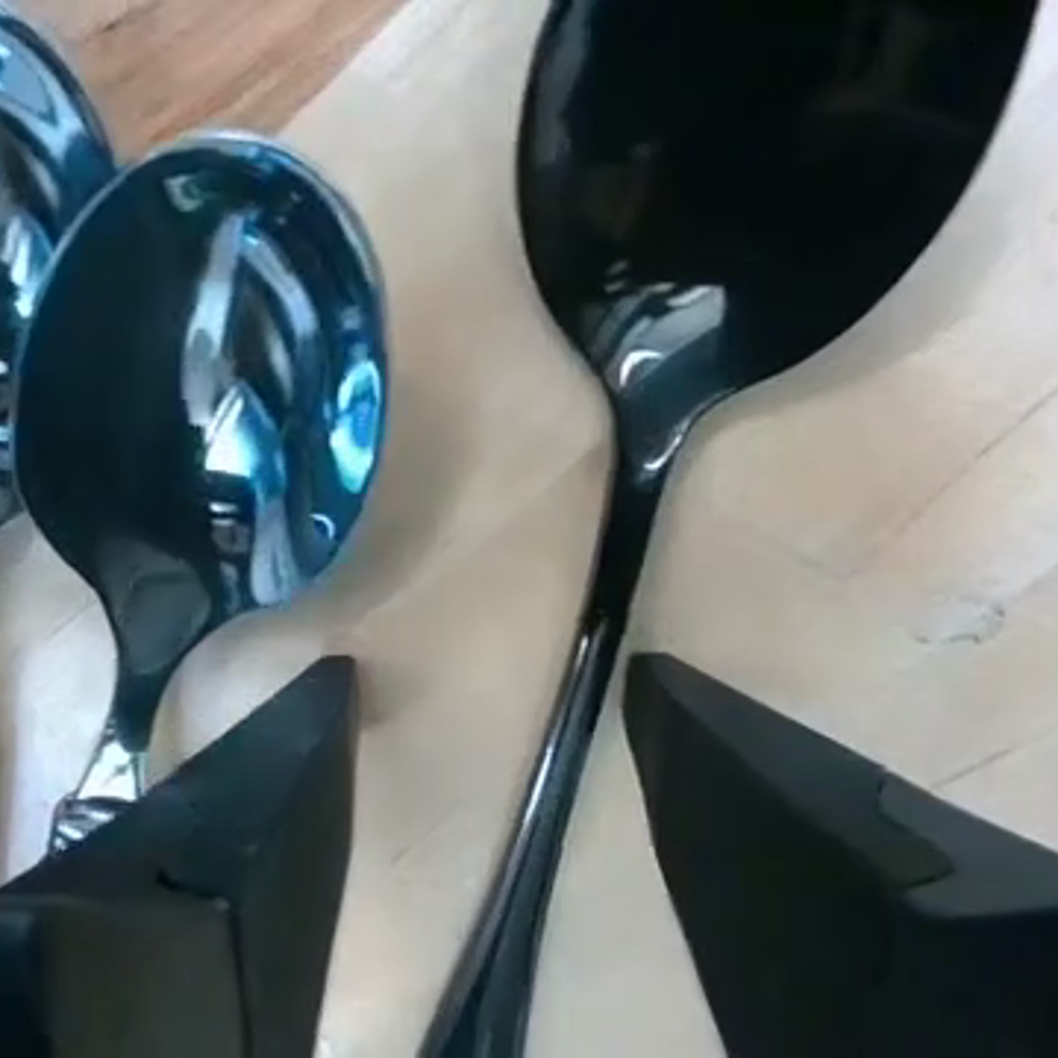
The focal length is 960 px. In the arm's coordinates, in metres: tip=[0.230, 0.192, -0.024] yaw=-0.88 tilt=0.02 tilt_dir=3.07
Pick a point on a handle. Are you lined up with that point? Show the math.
Handle: pixel (521, 891)
Going straight down, the gripper lands at: (508, 702)
Gap right in the picture ≈ 0.002 m
Gap up in the picture ≈ -0.021 m
Picture right, in the arm's axes = (cos(yaw), sin(yaw)) = (cos(-0.88), sin(-0.88)) = (0.637, -0.771)
Picture up, in the arm's axes = (-sin(yaw), cos(yaw)) = (0.771, 0.637)
Move = gap right × picture right + gap up × picture up = 0.002 × (0.637, -0.771) + (-0.021) × (0.771, 0.637) = (-0.015, -0.015) m
Target = tip + move = (0.230, 0.192) + (-0.015, -0.015) = (0.215, 0.177) m
Length of the move = √((-0.015)² + (-0.015)²) = 0.021 m
Lined up (within 0.02 m)? 0.021 ≥ 0.02, so no
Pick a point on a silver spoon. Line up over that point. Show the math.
Silver spoon: pixel (201, 377)
Going straight down, the gripper lands at: (508, 702)
Gap right in the picture ≈ -0.032 m
Gap up in the picture ≈ 0.038 m
Picture right, in the arm's axes = (cos(yaw), sin(yaw)) = (cos(-0.88), sin(-0.88)) = (0.637, -0.771)
Picture up, in the arm's axes = (-sin(yaw), cos(yaw)) = (0.771, 0.637)
Move = gap right × picture right + gap up × picture up = -0.032 × (0.637, -0.771) + 0.038 × (0.771, 0.637) = (0.009, 0.049) m
Target = tip + move = (0.230, 0.192) + (0.009, 0.049) = (0.239, 0.241) m
Length of the move = √(0.009² + 0.049²) = 0.050 m
Already lined up (within 0.02 m)? 0.050 ≥ 0.02, so no
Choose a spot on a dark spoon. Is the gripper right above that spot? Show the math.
Dark spoon: pixel (756, 130)
Going straight down, the gripper lands at: (508, 702)
Gap right in the picture ≈ 0.021 m
Gap up in the picture ≈ 0.061 m
Picture right, in the arm's axes = (cos(yaw), sin(yaw)) = (cos(-0.88), sin(-0.88)) = (0.637, -0.771)
Picture up, in the arm's axes = (-sin(yaw), cos(yaw)) = (0.771, 0.637)
Move = gap right × picture right + gap up × picture up = 0.021 × (0.637, -0.771) + 0.061 × (0.771, 0.637) = (0.060, 0.023) m
Target = tip + move = (0.230, 0.192) + (0.060, 0.023) = (0.290, 0.215) m
Length of the move = √(0.060² + 0.023²) = 0.064 m
Lined up (within 0.02 m)? 0.064 ≥ 0.02, so no
